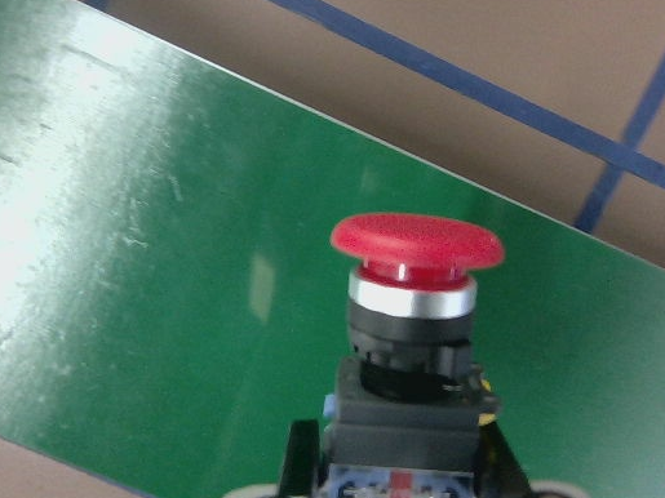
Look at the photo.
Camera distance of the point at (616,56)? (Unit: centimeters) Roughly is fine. 27 cm
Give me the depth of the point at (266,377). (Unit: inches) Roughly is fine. 9 in
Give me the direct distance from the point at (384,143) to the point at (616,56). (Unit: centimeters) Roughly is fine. 14 cm
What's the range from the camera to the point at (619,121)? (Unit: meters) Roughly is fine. 0.27 m
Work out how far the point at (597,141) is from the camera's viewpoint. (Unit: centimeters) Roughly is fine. 27 cm
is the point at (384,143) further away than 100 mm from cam yes
